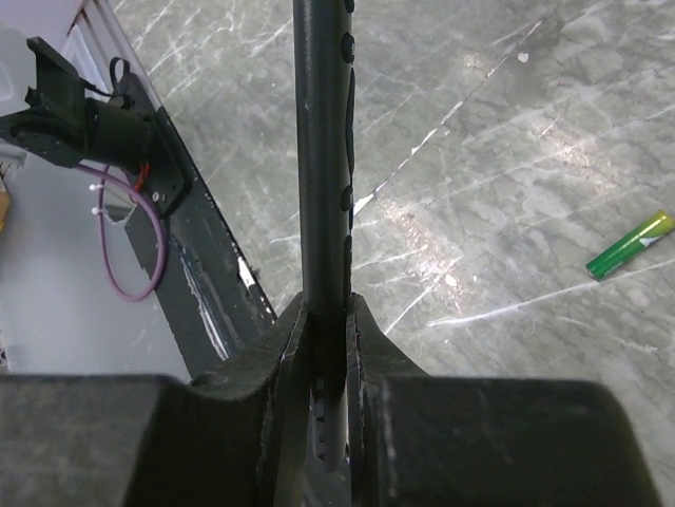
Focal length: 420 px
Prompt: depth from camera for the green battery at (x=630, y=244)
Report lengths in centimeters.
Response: 20.6

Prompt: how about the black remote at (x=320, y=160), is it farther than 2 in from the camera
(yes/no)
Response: Yes

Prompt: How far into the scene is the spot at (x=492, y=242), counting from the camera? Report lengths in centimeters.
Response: 25.2

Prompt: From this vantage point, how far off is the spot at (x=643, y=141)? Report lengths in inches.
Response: 8.4

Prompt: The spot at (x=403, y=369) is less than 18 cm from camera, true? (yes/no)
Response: Yes

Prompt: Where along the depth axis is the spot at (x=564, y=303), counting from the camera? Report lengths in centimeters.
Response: 22.7

